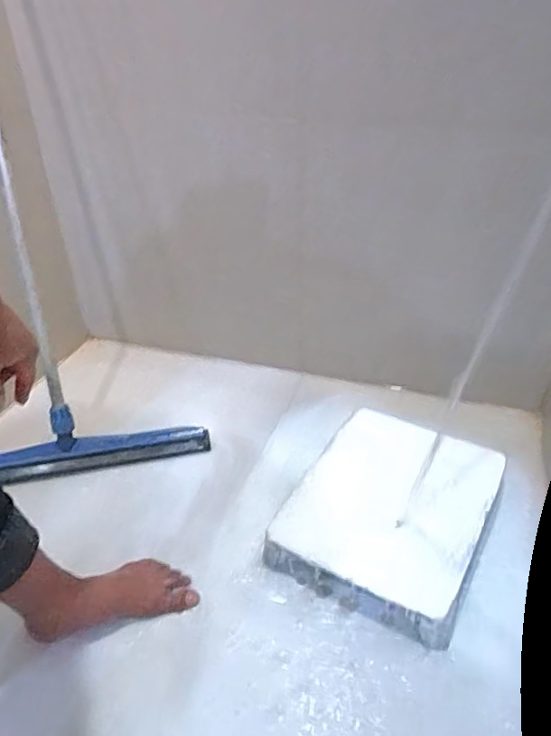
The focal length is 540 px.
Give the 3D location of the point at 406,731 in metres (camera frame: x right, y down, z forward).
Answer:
(0.161, 0.443, 0.661)

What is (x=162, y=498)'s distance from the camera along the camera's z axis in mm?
961

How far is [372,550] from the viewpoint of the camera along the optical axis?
813 mm

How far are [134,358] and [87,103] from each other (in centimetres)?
55.8

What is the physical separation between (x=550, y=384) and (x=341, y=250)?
533 mm

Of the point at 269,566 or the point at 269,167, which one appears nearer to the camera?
the point at 269,566

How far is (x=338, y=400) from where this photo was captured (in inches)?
43.54

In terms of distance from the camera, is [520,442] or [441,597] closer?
[441,597]

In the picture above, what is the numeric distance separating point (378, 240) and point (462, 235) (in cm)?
16.3

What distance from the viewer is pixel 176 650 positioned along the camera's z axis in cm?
74.7

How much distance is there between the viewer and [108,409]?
1214 mm

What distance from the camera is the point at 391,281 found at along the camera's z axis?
118.1 centimetres

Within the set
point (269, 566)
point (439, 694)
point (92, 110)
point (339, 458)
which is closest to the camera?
point (439, 694)

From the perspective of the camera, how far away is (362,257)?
115.4 cm

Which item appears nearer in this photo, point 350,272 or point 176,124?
point 176,124

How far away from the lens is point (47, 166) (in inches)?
47.33

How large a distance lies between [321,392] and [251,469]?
241 mm

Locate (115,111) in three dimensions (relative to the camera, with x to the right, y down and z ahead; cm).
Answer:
(-32.0, -51.1, 108.0)

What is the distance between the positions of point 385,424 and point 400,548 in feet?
0.859

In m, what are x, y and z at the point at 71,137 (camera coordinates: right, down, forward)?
(-0.433, -0.488, 1.150)

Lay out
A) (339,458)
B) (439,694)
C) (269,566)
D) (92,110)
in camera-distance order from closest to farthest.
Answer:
(439,694) → (269,566) → (339,458) → (92,110)

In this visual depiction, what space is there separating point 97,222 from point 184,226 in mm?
214

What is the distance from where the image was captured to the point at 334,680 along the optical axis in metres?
0.712
